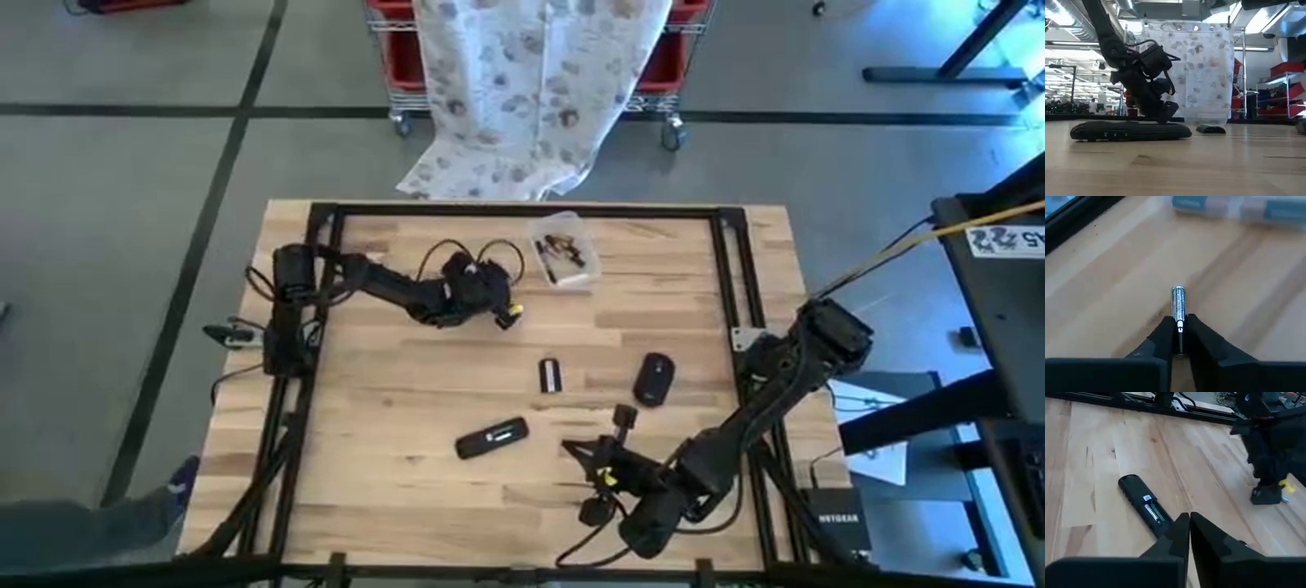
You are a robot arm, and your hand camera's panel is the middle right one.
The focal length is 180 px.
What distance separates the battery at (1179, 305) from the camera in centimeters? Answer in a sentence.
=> The range from the camera to the battery at (1179, 305) is 8.1 centimeters.
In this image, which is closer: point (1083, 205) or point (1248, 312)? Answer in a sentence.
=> Comparing point (1083, 205) with point (1248, 312), the nearer to the camera is point (1248, 312).
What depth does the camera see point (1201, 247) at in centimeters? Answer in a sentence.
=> The camera is separated from point (1201, 247) by 9.0 centimeters.
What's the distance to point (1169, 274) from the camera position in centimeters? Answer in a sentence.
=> Looking through the camera, point (1169, 274) is about 8.8 centimeters away.
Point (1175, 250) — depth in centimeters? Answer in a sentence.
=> Point (1175, 250) appears at a camera distance of 9.3 centimeters.
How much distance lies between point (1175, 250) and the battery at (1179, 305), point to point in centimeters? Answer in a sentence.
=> Measured point to point, point (1175, 250) and the battery at (1179, 305) are 3.1 centimeters apart.
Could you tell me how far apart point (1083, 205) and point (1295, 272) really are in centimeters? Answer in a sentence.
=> A straight line from point (1083, 205) to point (1295, 272) would be 14.6 centimeters long.
